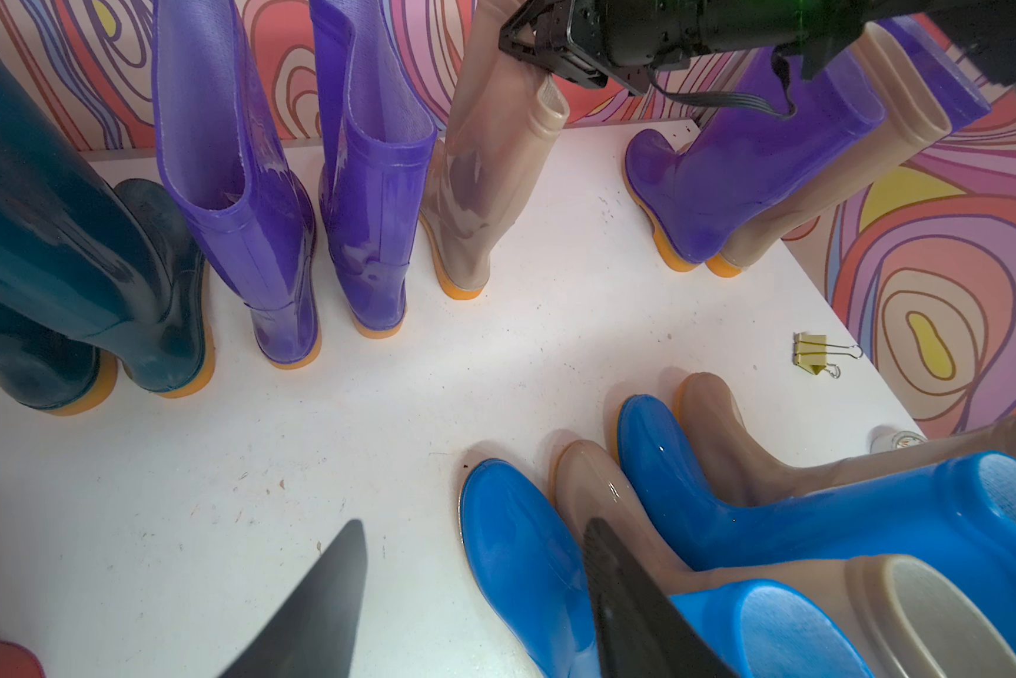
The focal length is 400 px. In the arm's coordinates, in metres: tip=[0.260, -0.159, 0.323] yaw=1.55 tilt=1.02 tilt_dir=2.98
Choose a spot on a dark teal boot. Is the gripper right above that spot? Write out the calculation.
Dark teal boot: pixel (55, 374)
Going straight down, the gripper lands at: (396, 562)
Gap right in the picture ≈ -0.281 m
Gap up in the picture ≈ 0.117 m
Picture right, in the arm's axes = (cos(yaw), sin(yaw)) = (cos(1.55), sin(1.55)) = (0.021, 1.000)
Picture up, in the arm's axes = (-sin(yaw), cos(yaw)) = (-1.000, 0.021)
Move = gap right · picture right + gap up · picture up = -0.281 · (0.021, 1.000) + 0.117 · (-1.000, 0.021) = (-0.123, -0.279) m
Goal = tip + move = (0.260, -0.159) + (-0.123, -0.279) = (0.137, -0.438) m
Length of the move = √((-0.123)² + (-0.279)²) = 0.305 m
Lined up (within 0.02 m)? 0.305 ≥ 0.02, so no
